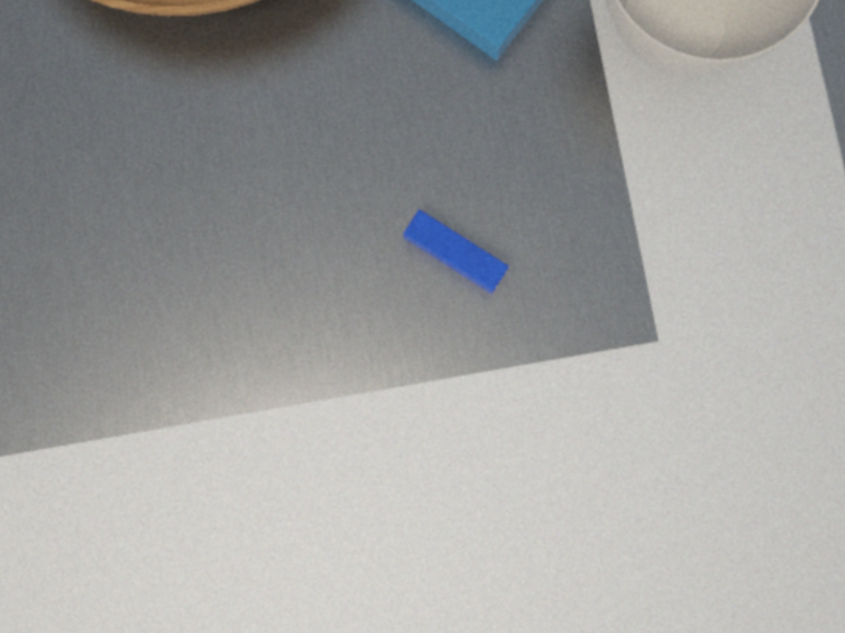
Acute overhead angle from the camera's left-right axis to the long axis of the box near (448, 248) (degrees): 33
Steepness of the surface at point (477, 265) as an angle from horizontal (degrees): 1
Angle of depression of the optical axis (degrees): 82
